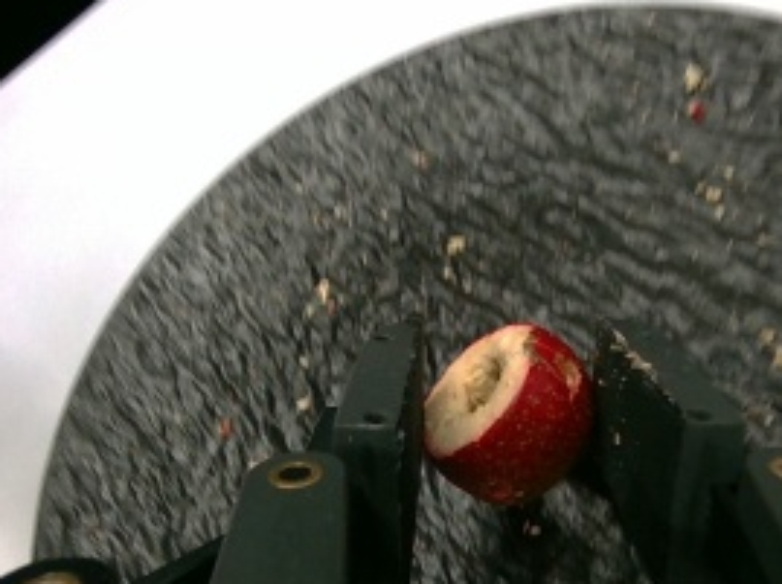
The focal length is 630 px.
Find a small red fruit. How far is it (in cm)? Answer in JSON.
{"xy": [513, 416], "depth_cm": 8.8}
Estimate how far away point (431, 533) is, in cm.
12.1
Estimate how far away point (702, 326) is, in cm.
12.2
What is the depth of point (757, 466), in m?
0.068
